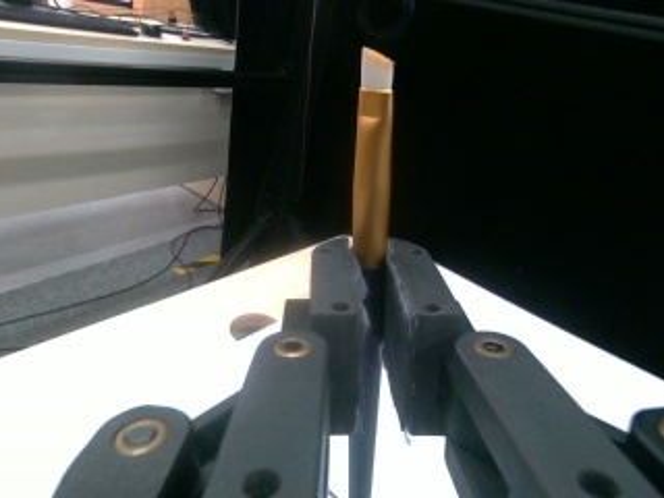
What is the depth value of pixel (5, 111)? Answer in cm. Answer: Pixel (5, 111) has a depth from the camera of 114.9 cm.
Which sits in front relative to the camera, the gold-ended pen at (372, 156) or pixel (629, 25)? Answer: Of the gold-ended pen at (372, 156) and pixel (629, 25), nearest the camera position is the gold-ended pen at (372, 156).
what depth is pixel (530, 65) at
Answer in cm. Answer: The estimated depth of pixel (530, 65) from the camera is 104.3 cm.
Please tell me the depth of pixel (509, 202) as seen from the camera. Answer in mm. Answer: In camera coordinates, pixel (509, 202) has a depth of 1142 mm.
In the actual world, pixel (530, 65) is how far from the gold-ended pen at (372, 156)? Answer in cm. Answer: The distance separating pixel (530, 65) and the gold-ended pen at (372, 156) is roughly 112.6 cm.
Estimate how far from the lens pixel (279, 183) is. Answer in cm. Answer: From the lens, pixel (279, 183) is about 146.7 cm away.
